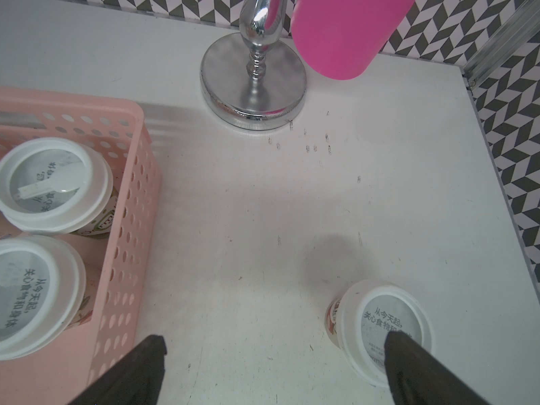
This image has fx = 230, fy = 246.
Listing the white printed lid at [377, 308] and the yogurt cup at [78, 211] by position from left to right, someone accidentally reversed the order. Which ended up last, the white printed lid or the yogurt cup?
the yogurt cup
In a horizontally flipped copy of this photo, which side would the white printed lid be on compared with the yogurt cup, left or right?
left
